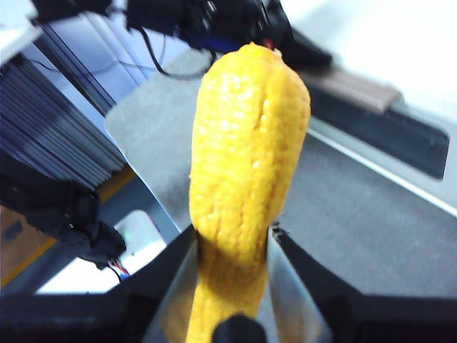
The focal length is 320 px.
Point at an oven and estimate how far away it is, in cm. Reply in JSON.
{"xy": [400, 139], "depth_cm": 36.1}
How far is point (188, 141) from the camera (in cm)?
65.4
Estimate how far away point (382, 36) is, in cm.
32.3
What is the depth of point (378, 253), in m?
0.405
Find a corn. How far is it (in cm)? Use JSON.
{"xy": [246, 164], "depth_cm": 11.1}
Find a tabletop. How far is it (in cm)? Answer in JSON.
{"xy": [343, 207], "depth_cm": 45.5}
